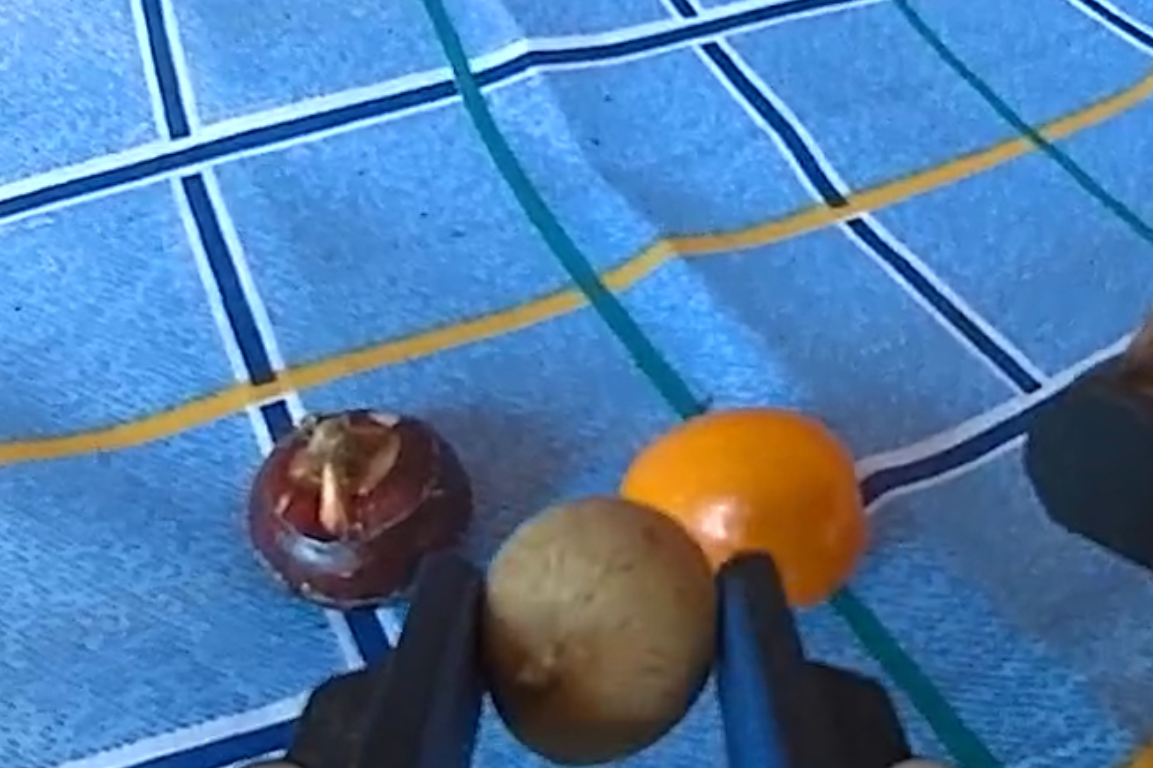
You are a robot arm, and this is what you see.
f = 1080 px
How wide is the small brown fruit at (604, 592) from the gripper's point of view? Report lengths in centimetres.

approx. 2.4 centimetres

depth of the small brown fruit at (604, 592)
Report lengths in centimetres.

approx. 10.7 centimetres

